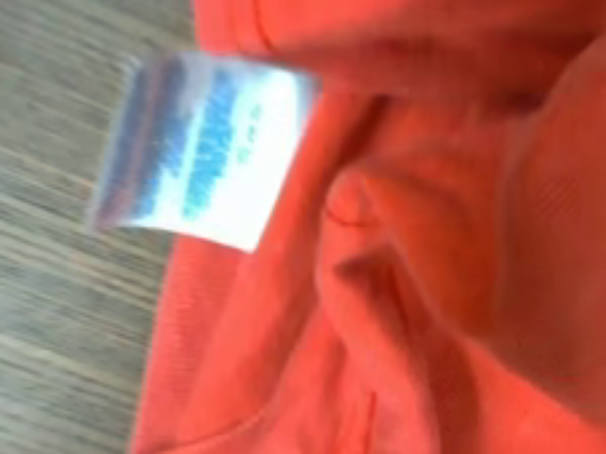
**Question:** Verify: width of the white tag @ (214, 110) > 2 centimetres?
**Answer:** yes

**Question:** How far is the white tag @ (214, 110) from me, looking through this camera?
**Answer:** 15.4 centimetres

